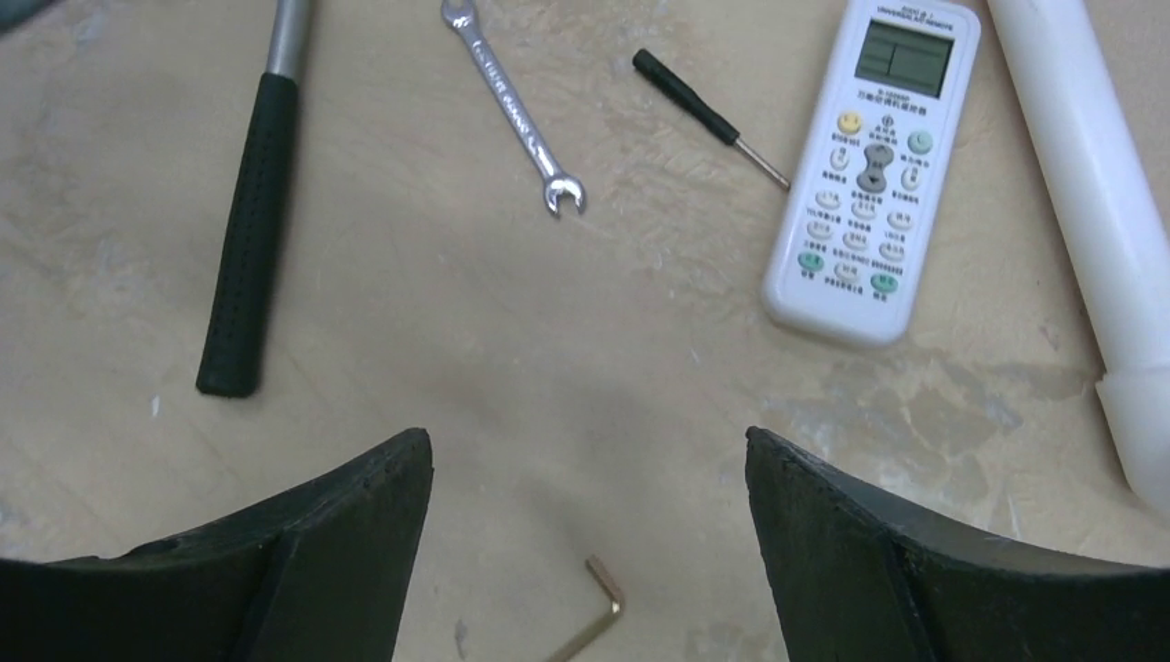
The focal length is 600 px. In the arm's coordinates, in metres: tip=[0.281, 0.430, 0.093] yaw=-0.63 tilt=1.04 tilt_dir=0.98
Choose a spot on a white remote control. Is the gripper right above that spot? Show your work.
White remote control: at (842, 276)
Where the gripper would land: (604, 454)
Error right in the picture ~ 0.081 m
Error up in the picture ~ 0.057 m
Picture right, in the arm's axes = (cos(yaw), sin(yaw)) = (cos(-0.63), sin(-0.63)) = (0.808, -0.589)
Picture up, in the arm's axes = (-sin(yaw), cos(yaw)) = (0.589, 0.808)
Move = error right * picture right + error up * picture up = 0.081 * (0.808, -0.589) + 0.057 * (0.589, 0.808) = (0.099, -0.002) m
Target = tip + move = (0.281, 0.430) + (0.099, -0.002) = (0.380, 0.428) m
Length of the move = sqrt(0.099**2 + (-0.002)**2) = 0.099 m
Lined up (within 0.02 m)? 0.099 >= 0.02, so no
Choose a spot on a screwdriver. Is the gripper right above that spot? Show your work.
Screwdriver: at (656, 72)
Where the gripper would land: (604, 454)
Error right in the picture ~ 0.022 m
Error up in the picture ~ 0.146 m
Picture right, in the arm's axes = (cos(yaw), sin(yaw)) = (cos(-0.63), sin(-0.63)) = (0.808, -0.589)
Picture up, in the arm's axes = (-sin(yaw), cos(yaw)) = (0.589, 0.808)
Move = error right * picture right + error up * picture up = 0.022 * (0.808, -0.589) + 0.146 * (0.589, 0.808) = (0.104, 0.105) m
Target = tip + move = (0.281, 0.430) + (0.104, 0.105) = (0.385, 0.535) m
Length of the move = sqrt(0.104**2 + 0.105**2) = 0.148 m
Lined up (within 0.02 m)? 0.148 >= 0.02, so no
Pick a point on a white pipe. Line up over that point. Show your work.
White pipe: at (1094, 175)
Where the gripper would land: (604, 454)
Error right in the picture ~ 0.168 m
Error up in the picture ~ 0.090 m
Picture right, in the arm's axes = (cos(yaw), sin(yaw)) = (cos(-0.63), sin(-0.63)) = (0.808, -0.589)
Picture up, in the arm's axes = (-sin(yaw), cos(yaw)) = (0.589, 0.808)
Move = error right * picture right + error up * picture up = 0.168 * (0.808, -0.589) + 0.090 * (0.589, 0.808) = (0.189, -0.026) m
Target = tip + move = (0.281, 0.430) + (0.189, -0.026) = (0.470, 0.404) m
Length of the move = sqrt(0.189**2 + (-0.026)**2) = 0.191 m
Lined up before moving (within 0.02 m)? 0.191 >= 0.02, so no
